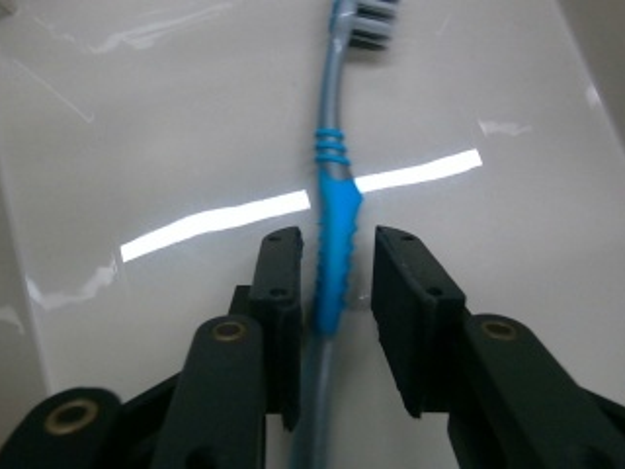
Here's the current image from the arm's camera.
distance camera the toothbrush @ <333, 243>
Use a full sentence. Answer: The camera sees the toothbrush @ <333, 243> at a depth of 93 mm.
what is distance between the toothbrush @ <333, 243> and pixel <262, 176>
Use a full sentence. Answer: distance from the toothbrush @ <333, 243> to pixel <262, 176> is roughly 38 mm
So how far away from us is pixel <303, 192> in this picture? Use a full sentence. Answer: The range from the camera to pixel <303, 192> is 120 mm.
How long would a straight line from pixel <602, 217> to pixel <534, 317> be? Use a full sentence. Answer: Pixel <534, 317> lies at a distance from pixel <602, 217> of about 36 mm.
Depth reading at pixel <282, 114>? Use a full sentence. Answer: The picture puts pixel <282, 114> at a depth of 123 mm.
Is it more than 200 mm from the camera to pixel <534, 317>? (yes/no) Answer: No.
Work out how far pixel <172, 348> is from pixel <303, 192>. Use a full sentence. Answer: Between pixel <172, 348> and pixel <303, 192>, the distance is 56 mm.
how about pixel <602, 217>, is it farther than 80 mm from the camera
(yes/no) Answer: Yes.
